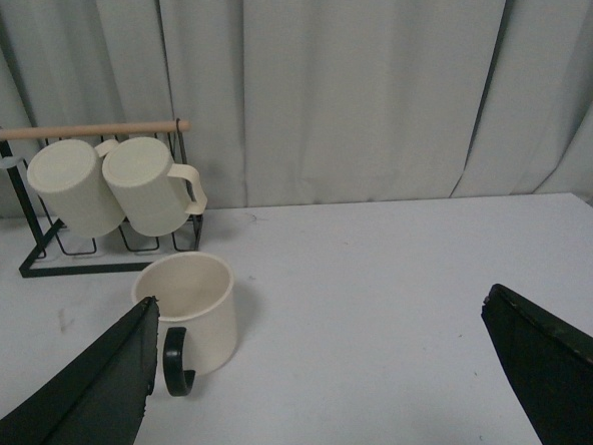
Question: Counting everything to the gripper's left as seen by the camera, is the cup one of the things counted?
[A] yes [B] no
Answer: A

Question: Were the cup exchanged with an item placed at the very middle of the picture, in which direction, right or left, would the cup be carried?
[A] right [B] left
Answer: A

